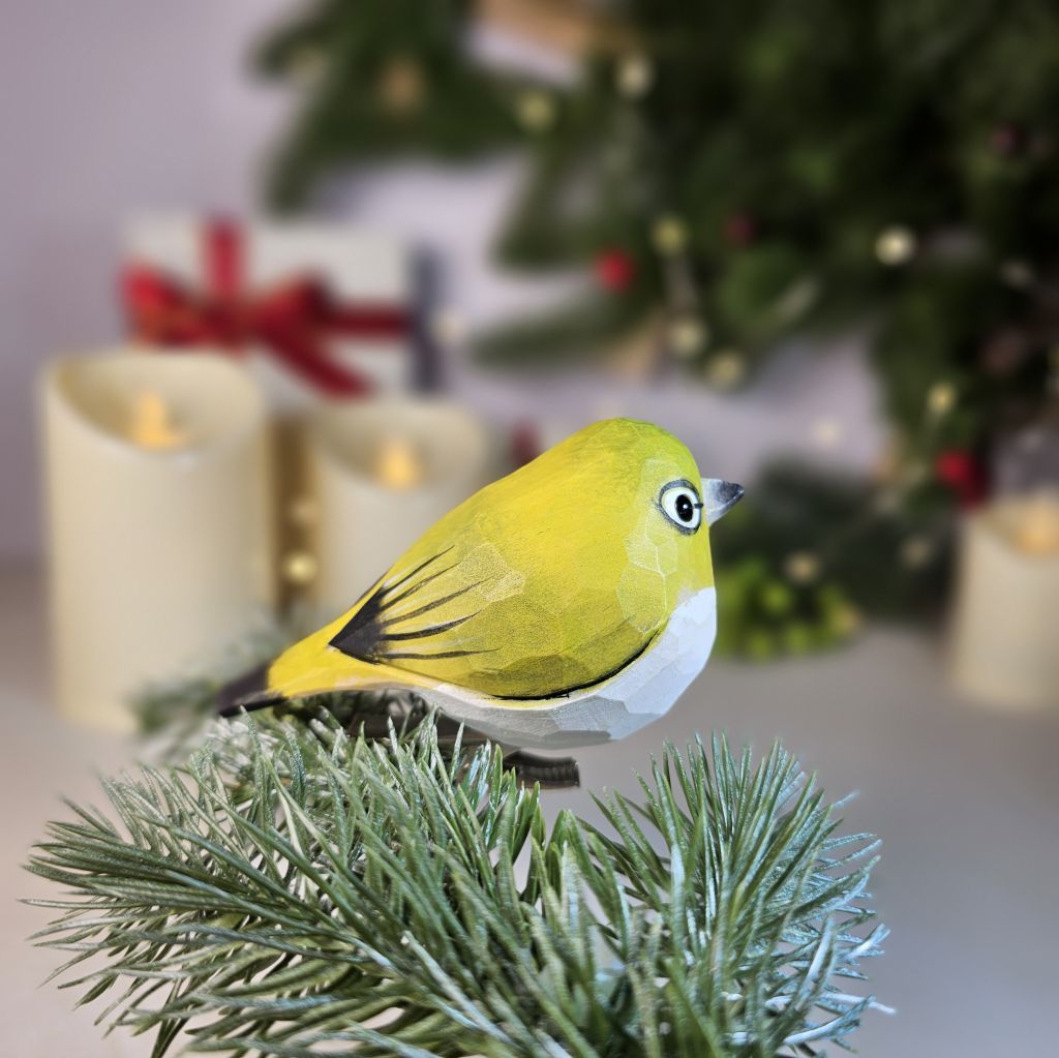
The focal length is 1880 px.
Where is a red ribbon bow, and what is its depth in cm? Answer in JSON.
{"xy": [255, 314], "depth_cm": 73.2}
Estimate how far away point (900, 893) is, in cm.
45.9
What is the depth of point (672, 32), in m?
0.708
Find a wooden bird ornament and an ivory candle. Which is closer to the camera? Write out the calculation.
Wooden bird ornament: pixel (544, 598), depth ≈ 32.7 cm
Ivory candle: pixel (150, 519), depth ≈ 56.1 cm
Compare the depths: 32.7 < 56.1
Closer to the camera: wooden bird ornament
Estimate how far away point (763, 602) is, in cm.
68.3
